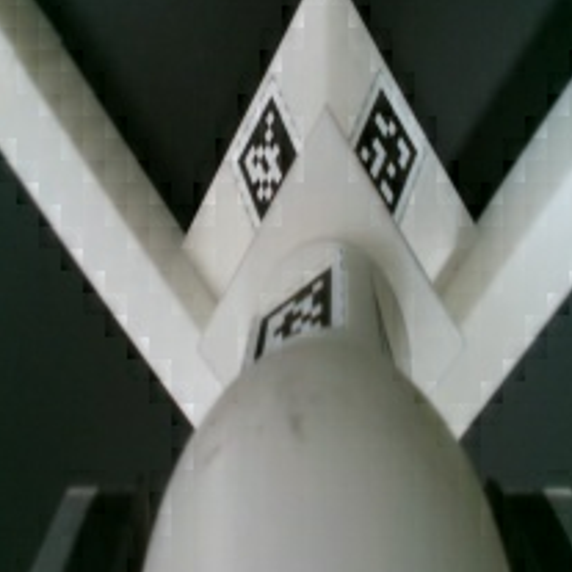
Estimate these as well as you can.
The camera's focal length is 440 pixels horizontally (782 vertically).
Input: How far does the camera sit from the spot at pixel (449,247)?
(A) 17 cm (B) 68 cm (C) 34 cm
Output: A
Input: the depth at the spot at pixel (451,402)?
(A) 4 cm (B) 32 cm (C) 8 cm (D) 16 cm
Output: D
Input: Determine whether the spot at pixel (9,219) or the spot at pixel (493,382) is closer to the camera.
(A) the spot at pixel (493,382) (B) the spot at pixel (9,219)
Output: A
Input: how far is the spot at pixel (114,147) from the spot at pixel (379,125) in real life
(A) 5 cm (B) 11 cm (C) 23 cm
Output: B
